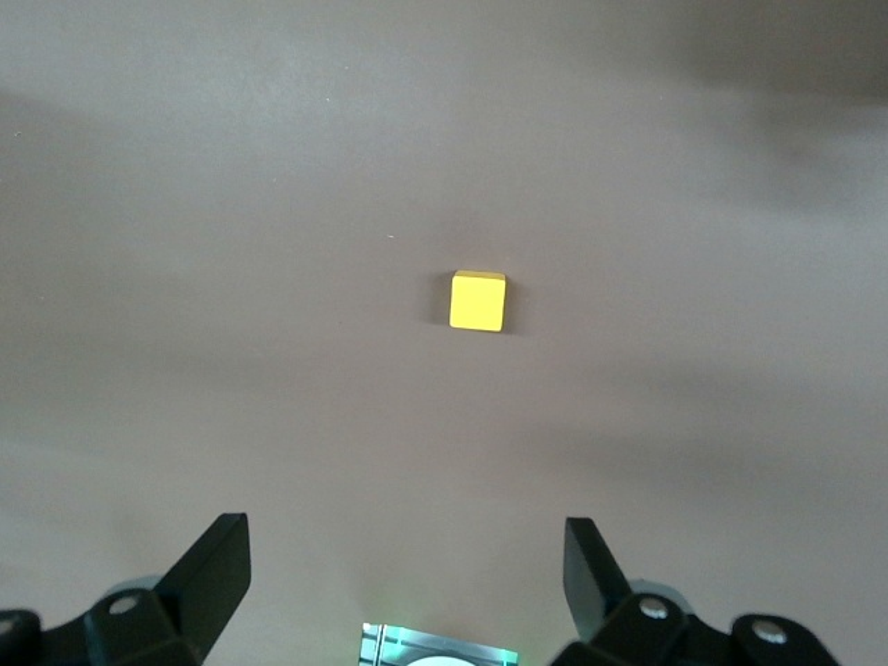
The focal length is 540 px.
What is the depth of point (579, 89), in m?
0.50
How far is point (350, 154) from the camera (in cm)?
53.7
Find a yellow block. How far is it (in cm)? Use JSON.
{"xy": [479, 292], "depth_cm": 50.6}
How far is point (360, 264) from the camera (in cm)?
56.3
